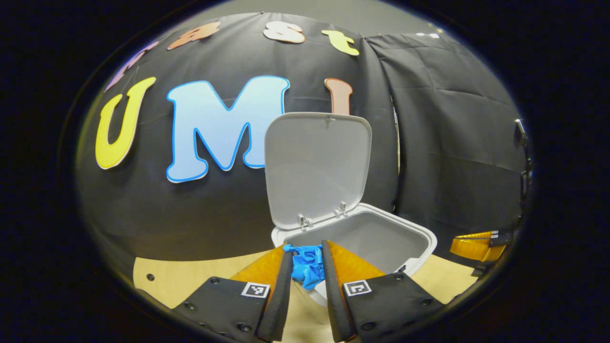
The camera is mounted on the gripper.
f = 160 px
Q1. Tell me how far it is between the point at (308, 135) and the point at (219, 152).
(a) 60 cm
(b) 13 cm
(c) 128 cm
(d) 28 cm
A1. (d) 28 cm

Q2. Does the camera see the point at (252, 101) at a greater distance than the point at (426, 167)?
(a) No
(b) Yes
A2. (a) No

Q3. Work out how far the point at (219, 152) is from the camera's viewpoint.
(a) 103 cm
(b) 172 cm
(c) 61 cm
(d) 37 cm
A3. (d) 37 cm

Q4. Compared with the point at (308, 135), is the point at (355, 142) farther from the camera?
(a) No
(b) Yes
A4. (b) Yes

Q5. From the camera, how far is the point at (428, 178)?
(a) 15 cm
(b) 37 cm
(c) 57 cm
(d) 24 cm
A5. (c) 57 cm

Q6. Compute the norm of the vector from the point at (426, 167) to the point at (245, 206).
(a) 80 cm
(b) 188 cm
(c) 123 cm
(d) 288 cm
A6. (a) 80 cm

